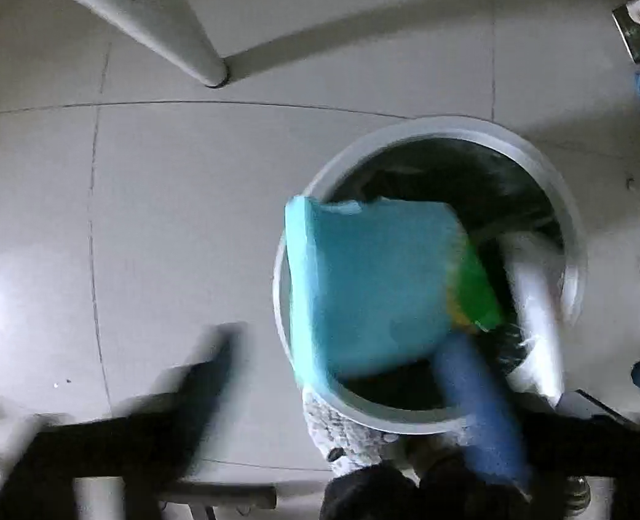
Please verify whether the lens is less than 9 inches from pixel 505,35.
no
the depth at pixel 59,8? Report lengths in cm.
42.6 centimeters
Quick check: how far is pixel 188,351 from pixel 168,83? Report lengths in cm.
40.4 centimeters
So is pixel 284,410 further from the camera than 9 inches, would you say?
yes
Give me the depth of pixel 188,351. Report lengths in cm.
55.3 centimeters
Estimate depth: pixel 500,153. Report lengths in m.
0.249 meters
